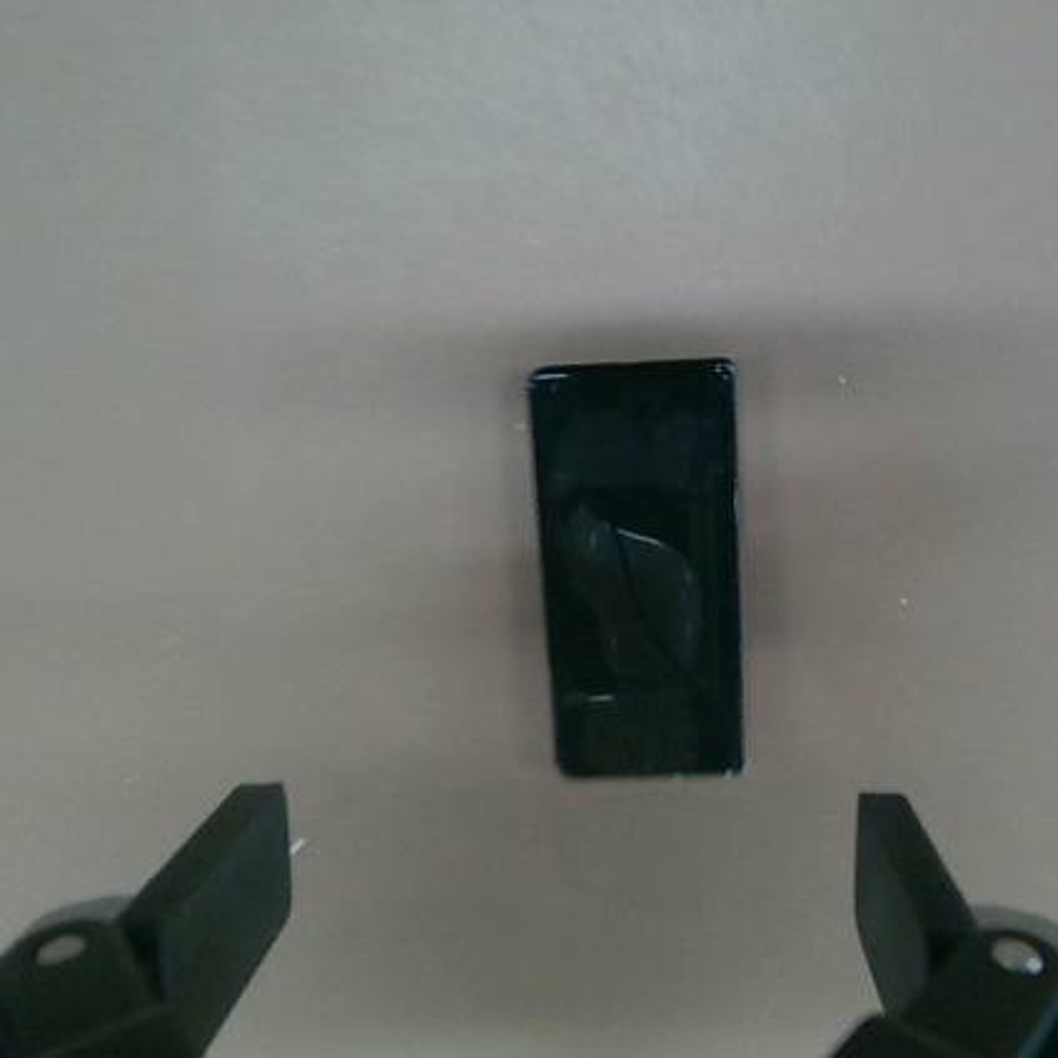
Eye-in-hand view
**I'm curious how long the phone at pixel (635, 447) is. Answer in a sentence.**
It comes to about 15.7 centimeters.

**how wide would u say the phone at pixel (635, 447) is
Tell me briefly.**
About 7.1 centimeters, judging by the image.

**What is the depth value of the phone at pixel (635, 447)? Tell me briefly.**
Around 34.0 centimeters.

